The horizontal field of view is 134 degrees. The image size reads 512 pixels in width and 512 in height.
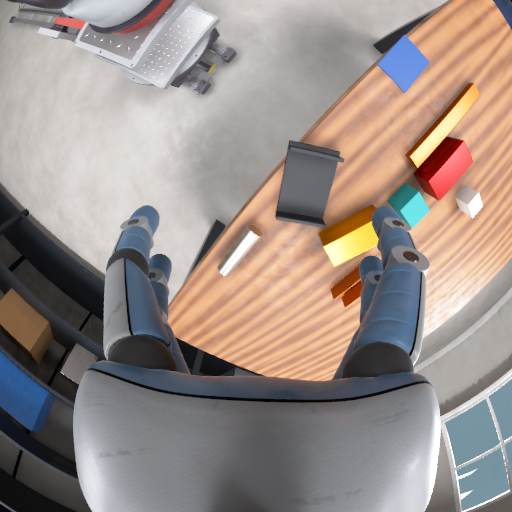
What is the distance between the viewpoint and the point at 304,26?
654mm

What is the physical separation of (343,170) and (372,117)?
0.419ft

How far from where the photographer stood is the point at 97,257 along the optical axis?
1543mm

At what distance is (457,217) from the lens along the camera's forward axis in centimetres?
40.7

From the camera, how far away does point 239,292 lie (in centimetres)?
57.8

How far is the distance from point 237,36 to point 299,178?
1033 mm

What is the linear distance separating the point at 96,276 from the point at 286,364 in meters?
1.71

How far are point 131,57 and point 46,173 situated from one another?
1.76 meters

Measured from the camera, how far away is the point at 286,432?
0.93 inches

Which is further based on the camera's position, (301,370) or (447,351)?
(447,351)

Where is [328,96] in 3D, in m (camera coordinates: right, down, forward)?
(0.374, -0.822, 0.878)

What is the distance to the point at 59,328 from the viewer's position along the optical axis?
1187 mm

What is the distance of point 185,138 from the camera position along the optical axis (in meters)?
1.04

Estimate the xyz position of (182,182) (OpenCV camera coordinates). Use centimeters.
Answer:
(-43.2, -43.2, 118.8)

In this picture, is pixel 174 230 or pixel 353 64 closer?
pixel 353 64

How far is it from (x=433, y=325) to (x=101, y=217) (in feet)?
6.78

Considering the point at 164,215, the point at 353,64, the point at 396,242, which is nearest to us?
the point at 396,242

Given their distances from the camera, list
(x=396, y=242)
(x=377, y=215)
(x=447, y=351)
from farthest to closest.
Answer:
(x=447, y=351) → (x=377, y=215) → (x=396, y=242)

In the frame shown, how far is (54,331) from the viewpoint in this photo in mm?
1247

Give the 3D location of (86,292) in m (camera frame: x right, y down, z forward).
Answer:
(-1.648, 0.355, 1.666)

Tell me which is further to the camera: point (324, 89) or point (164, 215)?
point (164, 215)

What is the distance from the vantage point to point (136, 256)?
0.259 ft

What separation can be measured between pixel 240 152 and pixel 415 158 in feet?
3.04
